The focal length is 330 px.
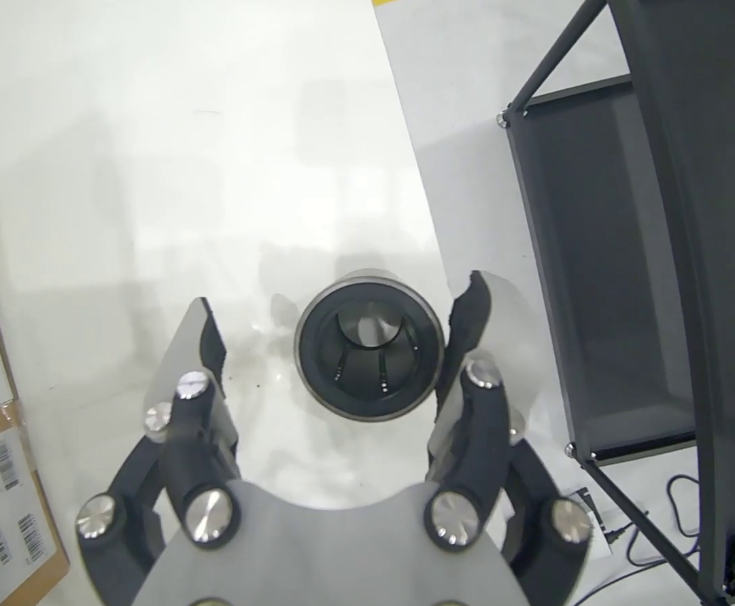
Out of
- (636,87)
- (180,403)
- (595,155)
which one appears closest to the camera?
(180,403)

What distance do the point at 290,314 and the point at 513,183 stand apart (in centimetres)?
72.0

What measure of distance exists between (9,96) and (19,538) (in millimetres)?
281

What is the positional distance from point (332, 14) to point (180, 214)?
131 millimetres

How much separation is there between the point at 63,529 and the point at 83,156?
25.9 centimetres

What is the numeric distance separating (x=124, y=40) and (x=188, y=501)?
234 millimetres

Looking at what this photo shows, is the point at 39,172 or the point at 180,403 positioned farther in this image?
the point at 39,172

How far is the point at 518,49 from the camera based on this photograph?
69.5 cm

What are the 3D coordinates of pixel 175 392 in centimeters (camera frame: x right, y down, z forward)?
(-5.2, 2.4, 8.3)

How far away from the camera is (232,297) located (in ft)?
0.579

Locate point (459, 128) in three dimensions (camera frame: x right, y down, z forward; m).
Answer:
(0.204, -0.393, 0.727)

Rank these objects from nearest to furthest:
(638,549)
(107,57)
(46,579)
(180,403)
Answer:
(180,403)
(107,57)
(46,579)
(638,549)

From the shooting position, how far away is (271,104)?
6.31 inches

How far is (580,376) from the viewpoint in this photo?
2.393ft

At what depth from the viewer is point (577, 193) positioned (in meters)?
0.680

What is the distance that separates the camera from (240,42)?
0.512ft

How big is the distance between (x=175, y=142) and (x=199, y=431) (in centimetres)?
16.4

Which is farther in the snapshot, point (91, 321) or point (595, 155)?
point (595, 155)

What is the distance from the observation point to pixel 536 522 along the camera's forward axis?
0.233 ft

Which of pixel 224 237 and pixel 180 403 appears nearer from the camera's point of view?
pixel 180 403

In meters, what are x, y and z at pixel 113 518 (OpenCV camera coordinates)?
(-0.056, 0.048, 0.065)

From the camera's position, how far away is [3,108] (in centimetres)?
16.7

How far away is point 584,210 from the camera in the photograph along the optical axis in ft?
2.241
